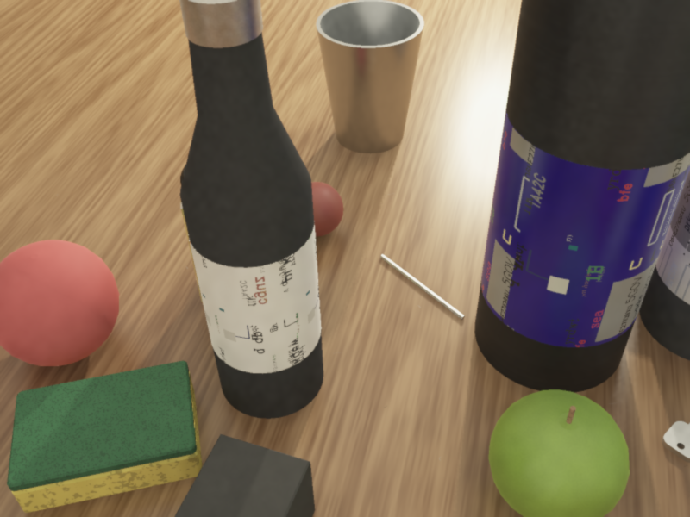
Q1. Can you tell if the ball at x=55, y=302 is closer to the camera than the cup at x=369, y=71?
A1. Yes

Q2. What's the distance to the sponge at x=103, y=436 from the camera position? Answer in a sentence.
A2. Relative to the camera, the sponge at x=103, y=436 sits at a depth of 374 millimetres.

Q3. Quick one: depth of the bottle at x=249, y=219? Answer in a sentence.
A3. In camera coordinates, the bottle at x=249, y=219 has a depth of 318 millimetres.

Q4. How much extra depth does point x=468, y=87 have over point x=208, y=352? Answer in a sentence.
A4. The extra depth of point x=468, y=87 over point x=208, y=352 is 222 millimetres.

